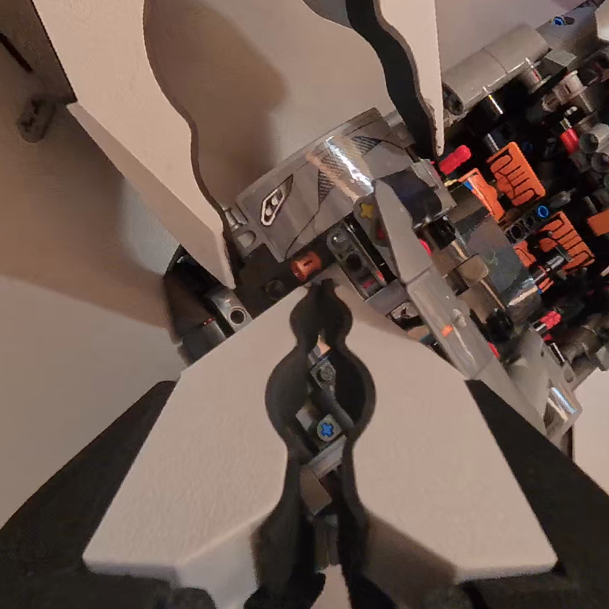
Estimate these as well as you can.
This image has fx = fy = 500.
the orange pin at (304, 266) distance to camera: 0.152 metres.
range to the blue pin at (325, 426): 0.148 metres.
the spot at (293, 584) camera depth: 0.161 metres.
